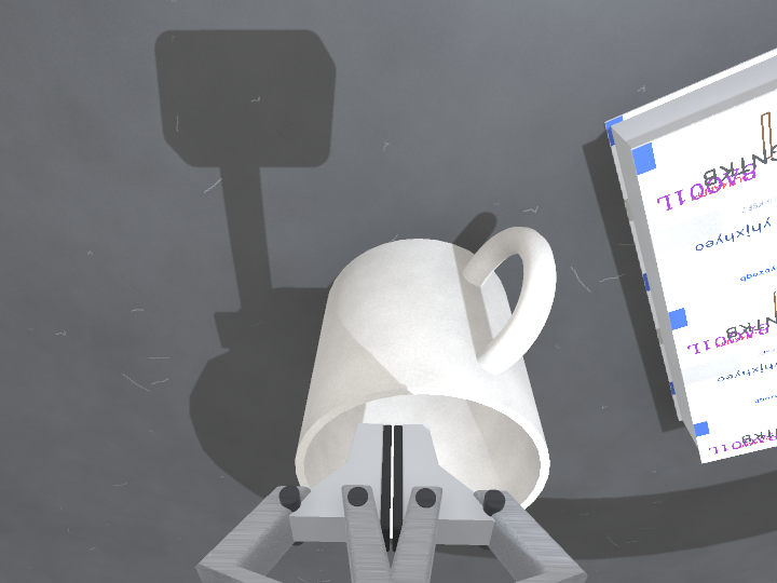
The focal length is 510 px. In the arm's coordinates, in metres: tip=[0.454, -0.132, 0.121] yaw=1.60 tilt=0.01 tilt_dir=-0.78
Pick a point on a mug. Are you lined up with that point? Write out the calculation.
Mug: pixel (435, 347)
Going straight down, the gripper lands at: (397, 234)
Error right in the image ≈ 0.013 m
Error up in the image ≈ -0.002 m
Image right, in the arm's axes = (cos(yaw), sin(yaw)) = (cos(1.60), sin(1.60)) = (-0.029, 1.000)
Image up, in the arm's axes = (-sin(yaw), cos(yaw)) = (-1.000, -0.029)
Move = error right · image right + error up · image up = 0.013 · (-0.029, 1.000) + (-0.002) · (-1.000, -0.029) = (0.002, 0.013) m
Goal = tip + move = (0.454, -0.132) + (0.002, 0.013) = (0.456, -0.119) m
Length of the move = √(0.002² + 0.013²) = 0.013 m
Lined up (within 0.02 m)? 0.013 < 0.02, so yes
